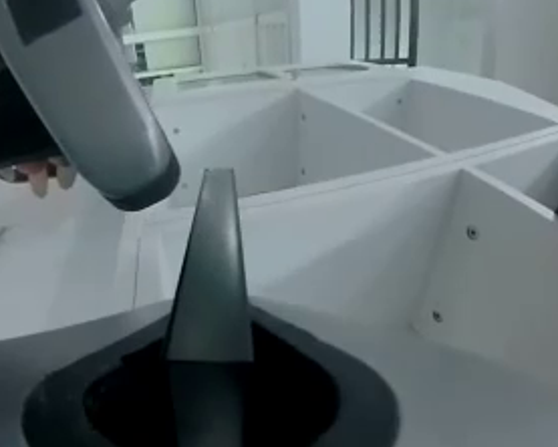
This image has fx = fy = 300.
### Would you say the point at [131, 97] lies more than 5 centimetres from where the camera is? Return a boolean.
true

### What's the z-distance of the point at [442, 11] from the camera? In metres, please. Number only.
2.680

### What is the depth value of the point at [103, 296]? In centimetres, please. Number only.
45.7

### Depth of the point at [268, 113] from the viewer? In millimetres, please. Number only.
634

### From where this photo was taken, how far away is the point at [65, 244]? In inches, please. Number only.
21.3

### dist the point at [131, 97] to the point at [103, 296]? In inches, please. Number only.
19.1

